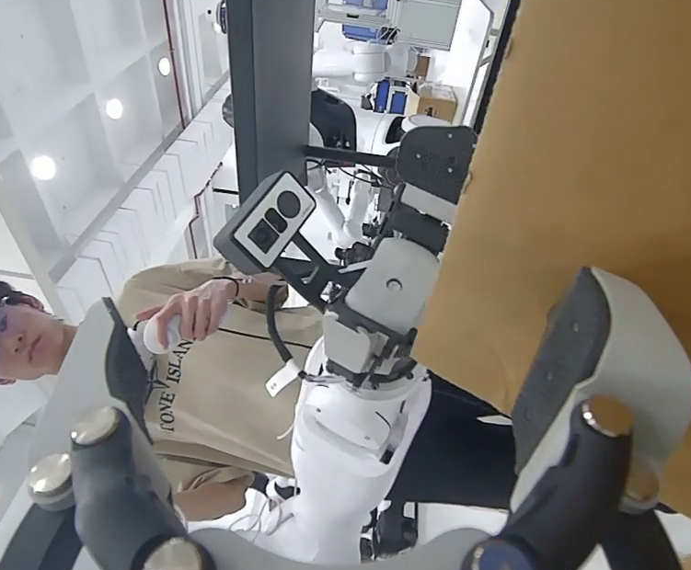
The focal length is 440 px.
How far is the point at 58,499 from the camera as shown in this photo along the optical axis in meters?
0.08

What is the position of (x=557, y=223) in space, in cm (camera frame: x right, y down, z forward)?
(5.3, -1.4, 10.9)

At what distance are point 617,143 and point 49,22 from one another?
5.07 m

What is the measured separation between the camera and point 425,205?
0.24 metres

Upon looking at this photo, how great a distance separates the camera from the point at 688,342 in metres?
0.10

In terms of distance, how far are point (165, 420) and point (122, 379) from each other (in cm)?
72.0

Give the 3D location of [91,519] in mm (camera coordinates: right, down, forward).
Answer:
(-37, 35, 68)

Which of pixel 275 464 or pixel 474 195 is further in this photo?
pixel 275 464

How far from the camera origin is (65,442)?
0.08m

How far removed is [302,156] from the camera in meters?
0.74

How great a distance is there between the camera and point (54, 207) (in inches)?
162.70

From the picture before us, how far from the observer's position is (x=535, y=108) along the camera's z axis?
0.10 metres

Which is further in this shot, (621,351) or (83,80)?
(83,80)

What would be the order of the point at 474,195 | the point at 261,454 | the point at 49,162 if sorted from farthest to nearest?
the point at 49,162 → the point at 261,454 → the point at 474,195

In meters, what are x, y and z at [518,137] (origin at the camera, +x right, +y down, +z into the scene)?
(0.041, -0.034, 0.102)

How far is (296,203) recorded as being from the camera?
11.48 inches

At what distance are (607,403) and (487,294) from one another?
6.3cm

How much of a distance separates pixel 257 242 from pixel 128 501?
0.714ft

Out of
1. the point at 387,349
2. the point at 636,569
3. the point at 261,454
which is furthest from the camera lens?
the point at 261,454

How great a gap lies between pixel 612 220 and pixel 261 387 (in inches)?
27.90

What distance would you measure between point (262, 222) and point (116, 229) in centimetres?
454.5

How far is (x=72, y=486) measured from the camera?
0.08m

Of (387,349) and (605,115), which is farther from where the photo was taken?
(387,349)
